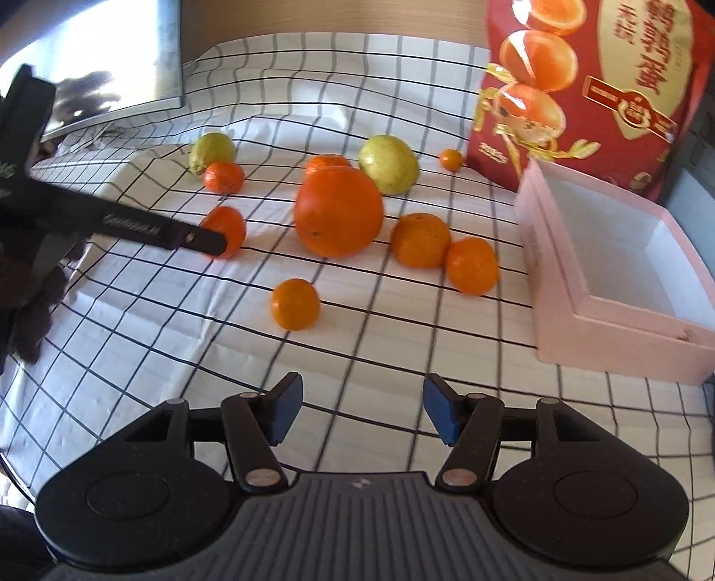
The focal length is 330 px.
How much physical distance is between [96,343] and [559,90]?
486 mm

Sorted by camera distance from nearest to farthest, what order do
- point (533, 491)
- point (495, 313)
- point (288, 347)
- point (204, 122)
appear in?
point (533, 491)
point (288, 347)
point (495, 313)
point (204, 122)

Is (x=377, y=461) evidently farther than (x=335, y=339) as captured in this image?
No

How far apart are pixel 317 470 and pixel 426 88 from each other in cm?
45.2

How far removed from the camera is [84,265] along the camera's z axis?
25.5cm

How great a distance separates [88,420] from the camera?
0.161 m

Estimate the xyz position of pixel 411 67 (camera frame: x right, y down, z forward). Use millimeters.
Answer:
(67, -310, 362)

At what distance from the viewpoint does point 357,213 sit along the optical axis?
22.7 cm

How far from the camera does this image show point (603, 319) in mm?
164

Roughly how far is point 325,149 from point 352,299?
245mm

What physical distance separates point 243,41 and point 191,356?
0.467 metres

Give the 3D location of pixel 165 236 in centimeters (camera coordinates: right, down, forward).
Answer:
(-11.3, -3.7, 16.6)

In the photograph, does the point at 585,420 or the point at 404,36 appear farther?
the point at 404,36

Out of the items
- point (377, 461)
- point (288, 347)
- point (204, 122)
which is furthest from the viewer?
point (204, 122)

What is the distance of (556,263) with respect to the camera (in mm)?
201

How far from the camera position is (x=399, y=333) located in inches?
8.70

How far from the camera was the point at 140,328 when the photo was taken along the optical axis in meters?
0.215

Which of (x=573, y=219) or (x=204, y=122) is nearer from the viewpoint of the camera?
(x=573, y=219)

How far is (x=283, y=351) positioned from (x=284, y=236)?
0.120 metres

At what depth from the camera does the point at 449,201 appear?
334mm

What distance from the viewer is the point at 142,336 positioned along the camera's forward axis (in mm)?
211

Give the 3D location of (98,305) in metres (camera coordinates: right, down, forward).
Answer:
(-0.232, 0.005, 0.228)

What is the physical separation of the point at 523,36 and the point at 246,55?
0.391 meters
